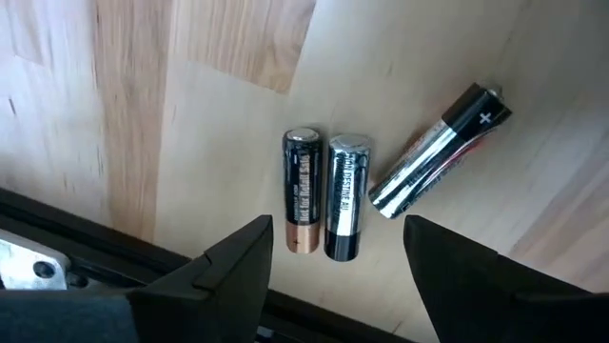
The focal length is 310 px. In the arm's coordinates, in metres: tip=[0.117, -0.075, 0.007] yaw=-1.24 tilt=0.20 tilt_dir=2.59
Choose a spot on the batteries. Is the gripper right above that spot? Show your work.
Batteries: at (346, 197)
Going straight down, the gripper lands at: (336, 228)
Error right in the picture ~ 0.003 m
Error up in the picture ~ 0.014 m
Picture right, in the arm's axes = (cos(yaw), sin(yaw)) = (cos(-1.24), sin(-1.24)) = (0.325, -0.946)
Picture up, in the arm's axes = (-sin(yaw), cos(yaw)) = (0.946, 0.325)
Move = error right * picture right + error up * picture up = 0.003 * (0.325, -0.946) + 0.014 * (0.946, 0.325) = (0.014, 0.002) m
New position = tip + move = (0.117, -0.075) + (0.014, 0.002) = (0.131, -0.073) m
Distance to move = sqrt(0.014**2 + 0.002**2) = 0.014 m
Lined up (within 0.02 m)? 0.014 < 0.02, so yes
